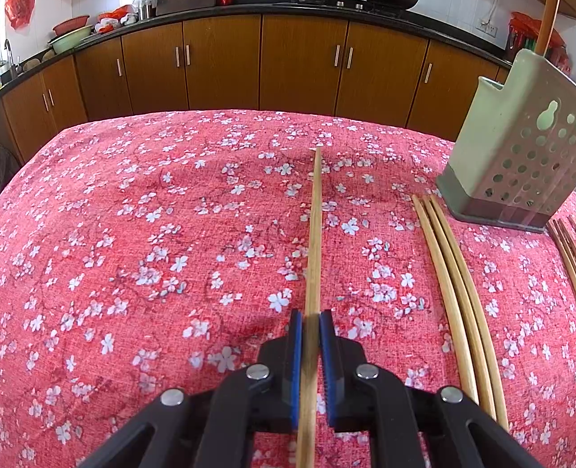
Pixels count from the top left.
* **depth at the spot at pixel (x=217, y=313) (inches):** 5
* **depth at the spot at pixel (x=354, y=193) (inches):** 8
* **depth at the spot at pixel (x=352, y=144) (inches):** 10
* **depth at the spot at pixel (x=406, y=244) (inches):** 7
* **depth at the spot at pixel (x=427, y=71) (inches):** 41
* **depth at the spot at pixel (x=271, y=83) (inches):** 47
